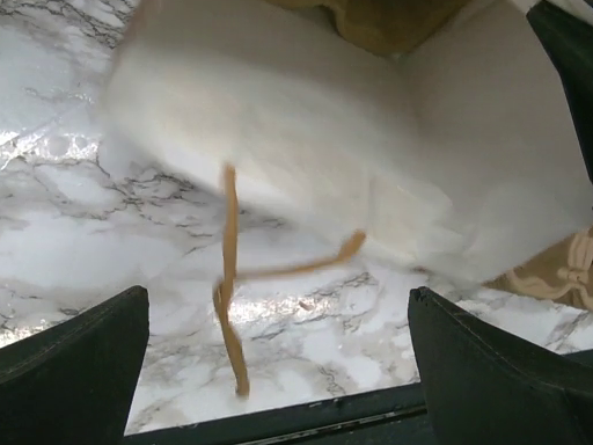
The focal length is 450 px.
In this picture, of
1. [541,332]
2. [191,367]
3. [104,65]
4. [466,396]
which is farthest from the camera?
[541,332]

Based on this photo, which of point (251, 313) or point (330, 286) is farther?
point (330, 286)

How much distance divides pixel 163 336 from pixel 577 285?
0.386 metres

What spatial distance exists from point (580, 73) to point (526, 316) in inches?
16.99

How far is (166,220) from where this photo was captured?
0.352m

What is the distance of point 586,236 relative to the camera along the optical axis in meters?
0.437

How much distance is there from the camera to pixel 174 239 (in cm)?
35.6

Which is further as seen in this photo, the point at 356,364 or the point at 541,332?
the point at 541,332

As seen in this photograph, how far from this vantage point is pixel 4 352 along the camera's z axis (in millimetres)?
90

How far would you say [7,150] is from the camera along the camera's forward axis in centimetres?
30.7

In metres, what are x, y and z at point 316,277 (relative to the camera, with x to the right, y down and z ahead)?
(0.018, 0.050, 0.409)

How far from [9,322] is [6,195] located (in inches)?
3.49

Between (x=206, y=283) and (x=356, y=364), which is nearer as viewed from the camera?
(x=206, y=283)

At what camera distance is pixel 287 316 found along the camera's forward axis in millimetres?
399

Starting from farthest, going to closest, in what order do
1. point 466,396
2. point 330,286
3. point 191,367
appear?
point 330,286 → point 191,367 → point 466,396

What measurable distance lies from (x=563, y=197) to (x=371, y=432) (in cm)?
32.2

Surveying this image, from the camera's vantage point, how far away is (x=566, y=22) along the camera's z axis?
0.163m

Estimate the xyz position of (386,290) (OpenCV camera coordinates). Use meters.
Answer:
(0.087, 0.066, 0.440)

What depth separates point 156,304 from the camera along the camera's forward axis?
35.2 cm

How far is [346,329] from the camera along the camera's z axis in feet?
1.393

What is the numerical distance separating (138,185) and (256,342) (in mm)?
162

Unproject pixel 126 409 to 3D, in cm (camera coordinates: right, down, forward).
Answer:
(-4.8, 5.3, 12.5)
